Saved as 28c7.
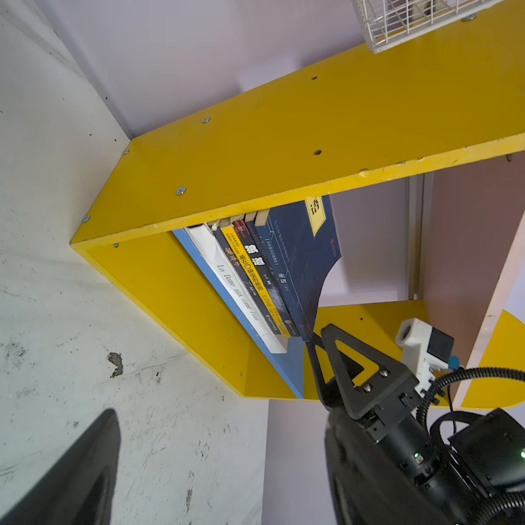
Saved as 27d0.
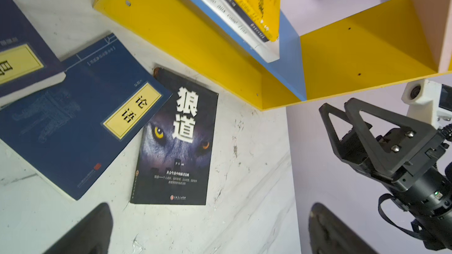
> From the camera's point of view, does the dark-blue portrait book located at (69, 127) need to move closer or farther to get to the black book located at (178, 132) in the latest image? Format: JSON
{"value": "farther"}
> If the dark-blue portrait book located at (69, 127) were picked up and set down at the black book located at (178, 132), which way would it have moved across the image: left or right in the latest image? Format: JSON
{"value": "right"}
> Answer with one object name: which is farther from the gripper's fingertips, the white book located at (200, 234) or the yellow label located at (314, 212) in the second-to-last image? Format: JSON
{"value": "yellow label"}
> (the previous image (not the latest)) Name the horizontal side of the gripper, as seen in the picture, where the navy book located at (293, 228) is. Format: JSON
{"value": "right"}
